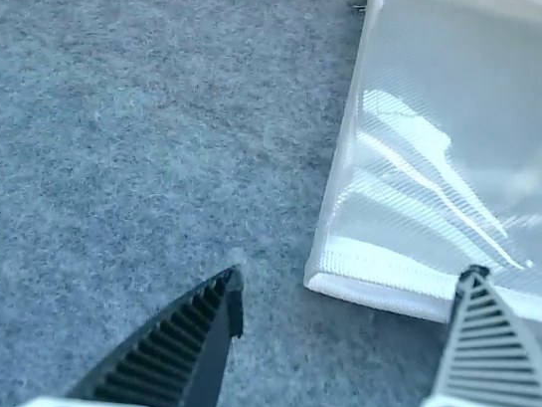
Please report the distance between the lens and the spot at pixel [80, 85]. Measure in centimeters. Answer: 24cm from the camera.
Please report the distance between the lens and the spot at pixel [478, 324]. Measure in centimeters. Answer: 10cm from the camera.
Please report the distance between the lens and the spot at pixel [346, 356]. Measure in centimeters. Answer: 19cm from the camera.
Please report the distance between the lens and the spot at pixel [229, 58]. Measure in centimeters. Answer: 27cm from the camera.
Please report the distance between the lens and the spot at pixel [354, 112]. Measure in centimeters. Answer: 26cm from the camera.
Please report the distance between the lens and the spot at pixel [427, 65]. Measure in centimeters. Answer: 29cm from the camera.
